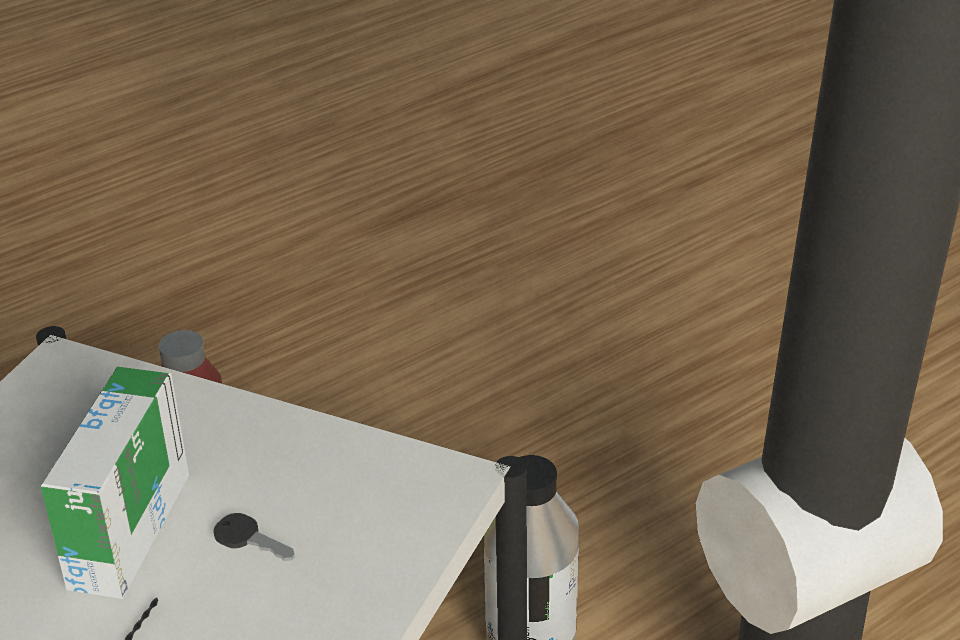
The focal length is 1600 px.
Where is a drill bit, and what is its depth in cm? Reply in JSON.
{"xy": [143, 618], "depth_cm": 75.0}
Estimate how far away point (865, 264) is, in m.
0.695
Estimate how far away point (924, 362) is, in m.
1.236
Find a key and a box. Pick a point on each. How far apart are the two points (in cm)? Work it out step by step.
Key: at (248, 534), depth ≈ 79.2 cm
Box: at (116, 482), depth ≈ 73.9 cm
Gap across the image ≈ 6.2 cm
Depth gap = 79.2 − 73.9 = 5.3 cm
Total distance = √(gap across the image² + depth gap²) = √(6.2² + 5.3²) = 8.2 cm
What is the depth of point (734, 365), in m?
1.238
